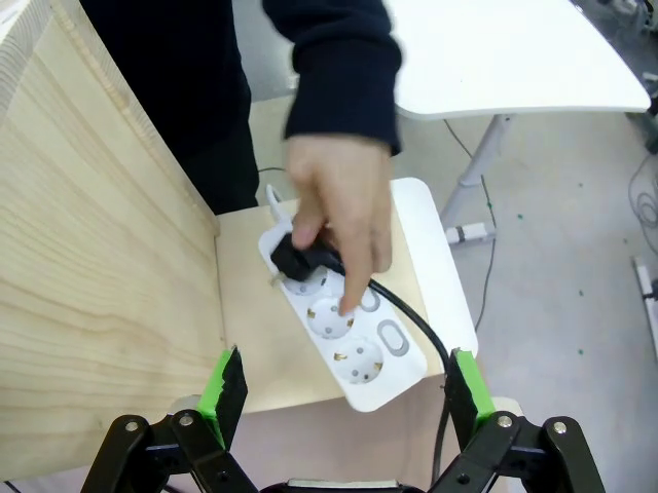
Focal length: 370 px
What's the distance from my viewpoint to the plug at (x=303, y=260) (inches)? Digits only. 11.3
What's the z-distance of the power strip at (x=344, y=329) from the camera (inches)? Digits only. 11.4
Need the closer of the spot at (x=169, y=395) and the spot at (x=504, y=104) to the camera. spot at (x=169, y=395)
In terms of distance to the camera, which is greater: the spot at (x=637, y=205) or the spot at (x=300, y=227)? spot at (x=637, y=205)
